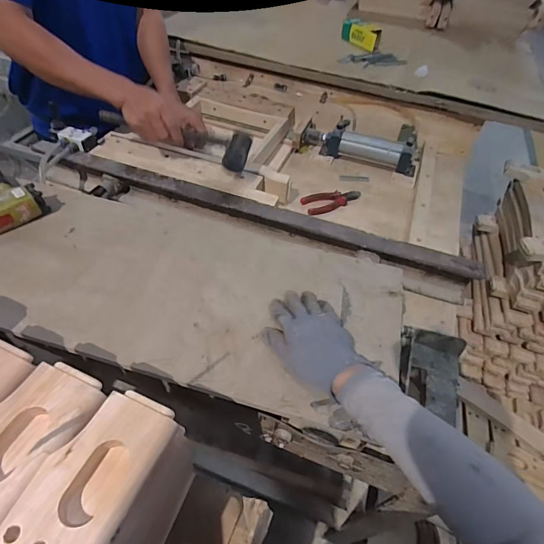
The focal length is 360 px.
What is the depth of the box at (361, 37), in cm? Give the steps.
Edges: (342, 29), (380, 40)
Real size across the view ≈ 12.7 cm
Size in pixels = √((380 − 342)² + (40 − 29)²) = 40 px
Distance = focal length × real size / size in pixels = 360 × 12.7 / 40 = 114.3 cm
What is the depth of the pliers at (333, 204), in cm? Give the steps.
Edges: (300, 203), (360, 194)
Real size across the view ≈ 14.9 cm
Size in pixels = √((360 − 300)² + (203 − 194)²) = 61 px
Distance = focal length × real size / size in pixels = 360 × 14.9 / 61 = 87.9 cm
